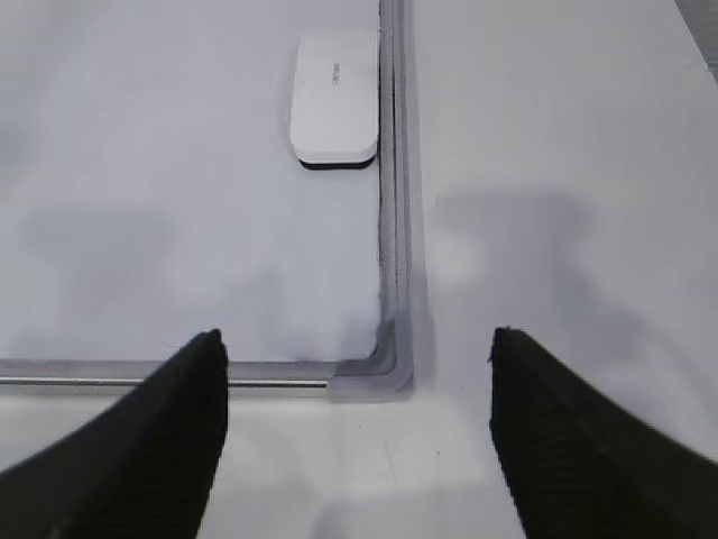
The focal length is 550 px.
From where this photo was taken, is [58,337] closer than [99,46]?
Yes

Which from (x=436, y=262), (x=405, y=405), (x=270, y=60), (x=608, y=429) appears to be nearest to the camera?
(x=608, y=429)

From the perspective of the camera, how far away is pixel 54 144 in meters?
0.420

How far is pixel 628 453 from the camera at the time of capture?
73 mm

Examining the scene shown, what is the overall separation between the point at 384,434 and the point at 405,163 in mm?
194

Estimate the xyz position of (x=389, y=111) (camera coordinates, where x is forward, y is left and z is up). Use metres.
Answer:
(0.428, -0.022, 0.107)

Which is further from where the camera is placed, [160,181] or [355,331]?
[160,181]

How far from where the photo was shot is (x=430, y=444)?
29.8 cm

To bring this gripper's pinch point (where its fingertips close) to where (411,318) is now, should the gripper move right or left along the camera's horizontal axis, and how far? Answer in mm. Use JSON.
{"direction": "right", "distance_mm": 30}

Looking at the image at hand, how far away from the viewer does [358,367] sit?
0.307m

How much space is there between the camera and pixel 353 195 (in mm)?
383

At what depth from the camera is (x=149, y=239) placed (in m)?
0.371

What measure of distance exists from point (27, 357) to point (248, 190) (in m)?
0.169

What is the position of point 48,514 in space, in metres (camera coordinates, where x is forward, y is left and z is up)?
(0.061, 0.034, -0.029)

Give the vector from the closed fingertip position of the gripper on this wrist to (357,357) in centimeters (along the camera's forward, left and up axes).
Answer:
(19.4, 0.1, -3.7)

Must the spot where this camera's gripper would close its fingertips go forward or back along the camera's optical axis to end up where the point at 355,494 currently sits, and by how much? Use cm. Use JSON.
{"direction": "forward", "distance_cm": 16.5}

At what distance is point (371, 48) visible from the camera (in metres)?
0.445

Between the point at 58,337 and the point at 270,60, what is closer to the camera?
the point at 58,337

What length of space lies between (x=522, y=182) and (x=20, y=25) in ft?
1.557

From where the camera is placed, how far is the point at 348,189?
0.386 m

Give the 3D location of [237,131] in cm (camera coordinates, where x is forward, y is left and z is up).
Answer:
(42.2, 9.5, 8.9)

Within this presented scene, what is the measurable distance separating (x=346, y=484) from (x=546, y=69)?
356 mm

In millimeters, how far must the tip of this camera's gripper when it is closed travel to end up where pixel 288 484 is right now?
198

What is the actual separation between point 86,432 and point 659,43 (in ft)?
1.716

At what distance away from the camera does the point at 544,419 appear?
0.089 metres

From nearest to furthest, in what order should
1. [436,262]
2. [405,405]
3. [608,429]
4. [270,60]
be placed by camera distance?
[608,429]
[405,405]
[436,262]
[270,60]

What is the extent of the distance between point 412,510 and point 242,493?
0.088m
